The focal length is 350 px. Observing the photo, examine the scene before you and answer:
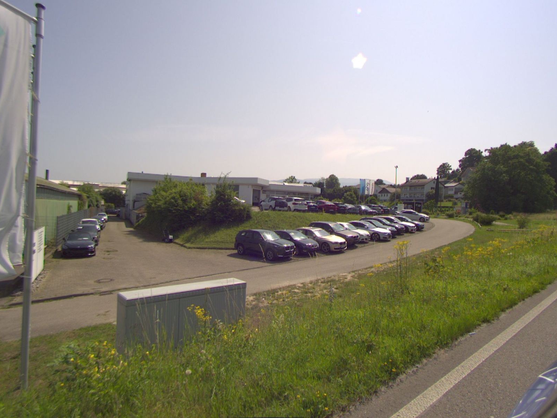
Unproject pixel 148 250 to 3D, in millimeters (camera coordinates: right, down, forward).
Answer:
(-9033, 2812, 23935)

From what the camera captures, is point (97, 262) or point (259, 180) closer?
point (97, 262)

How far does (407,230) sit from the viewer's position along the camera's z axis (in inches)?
1413

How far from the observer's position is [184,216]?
31459 mm

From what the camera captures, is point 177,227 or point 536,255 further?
point 177,227

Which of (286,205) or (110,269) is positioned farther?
(286,205)

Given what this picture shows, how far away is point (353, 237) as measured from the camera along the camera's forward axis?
26169 mm

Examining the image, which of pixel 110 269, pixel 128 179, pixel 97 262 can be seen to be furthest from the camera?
pixel 128 179

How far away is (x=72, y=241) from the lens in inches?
823

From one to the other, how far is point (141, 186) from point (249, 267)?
2052 inches

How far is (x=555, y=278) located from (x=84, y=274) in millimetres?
17459

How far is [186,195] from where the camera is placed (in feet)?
106

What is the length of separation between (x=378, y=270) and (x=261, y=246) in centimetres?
749

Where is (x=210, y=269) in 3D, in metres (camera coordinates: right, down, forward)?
(-3.59, 3.05, 18.14)

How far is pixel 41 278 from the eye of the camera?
49.8 ft

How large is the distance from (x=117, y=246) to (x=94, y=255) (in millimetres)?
4352

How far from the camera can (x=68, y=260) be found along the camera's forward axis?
63.7ft

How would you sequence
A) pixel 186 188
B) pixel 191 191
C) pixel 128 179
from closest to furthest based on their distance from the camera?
pixel 191 191
pixel 186 188
pixel 128 179

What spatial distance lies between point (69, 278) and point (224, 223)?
584 inches

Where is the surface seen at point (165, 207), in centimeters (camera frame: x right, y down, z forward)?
(-1065, -18, 3248)

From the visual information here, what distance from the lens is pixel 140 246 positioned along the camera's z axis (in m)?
26.4

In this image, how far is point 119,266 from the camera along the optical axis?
18.3 meters

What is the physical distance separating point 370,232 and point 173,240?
16482 mm
